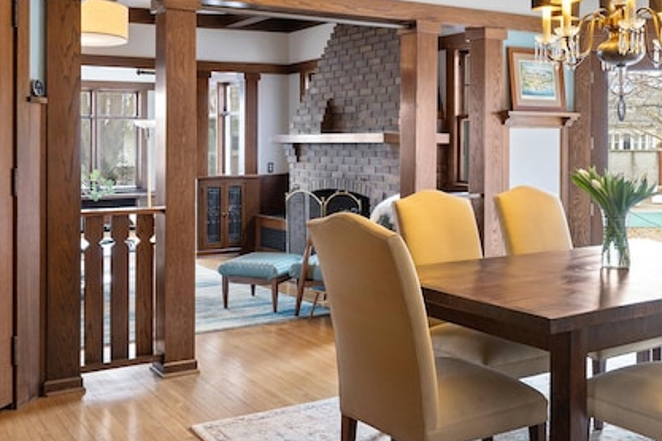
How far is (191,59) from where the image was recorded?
4.23 m

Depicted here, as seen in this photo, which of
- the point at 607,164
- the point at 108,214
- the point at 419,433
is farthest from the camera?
the point at 607,164

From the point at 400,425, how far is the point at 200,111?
6869 mm

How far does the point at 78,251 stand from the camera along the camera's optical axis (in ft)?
13.2

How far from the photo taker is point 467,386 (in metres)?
2.52

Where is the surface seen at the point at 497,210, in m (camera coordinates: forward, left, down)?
(3.93, -0.84, -0.05)

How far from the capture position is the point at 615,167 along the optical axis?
19.6ft

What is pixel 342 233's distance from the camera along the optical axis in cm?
248

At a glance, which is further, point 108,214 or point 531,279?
point 108,214

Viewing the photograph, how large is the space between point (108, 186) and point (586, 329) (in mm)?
6745

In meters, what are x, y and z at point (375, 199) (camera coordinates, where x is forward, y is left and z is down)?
(7.24, -0.41, -0.20)

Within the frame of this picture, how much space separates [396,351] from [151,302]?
2329mm

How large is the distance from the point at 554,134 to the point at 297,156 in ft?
11.3

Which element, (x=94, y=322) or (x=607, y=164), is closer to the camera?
(x=94, y=322)

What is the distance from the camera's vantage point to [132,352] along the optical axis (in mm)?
4515

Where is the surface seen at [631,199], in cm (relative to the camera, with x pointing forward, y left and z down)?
(301, -117, -8)

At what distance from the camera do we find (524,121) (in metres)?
5.61

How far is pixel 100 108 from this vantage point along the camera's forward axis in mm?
9468

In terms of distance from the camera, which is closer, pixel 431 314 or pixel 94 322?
pixel 431 314

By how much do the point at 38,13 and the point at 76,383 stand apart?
186 cm

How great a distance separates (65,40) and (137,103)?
230 inches

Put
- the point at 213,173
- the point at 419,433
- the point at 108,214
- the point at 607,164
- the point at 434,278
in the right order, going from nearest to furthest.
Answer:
the point at 419,433 < the point at 434,278 < the point at 108,214 < the point at 607,164 < the point at 213,173

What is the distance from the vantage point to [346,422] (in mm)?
2746
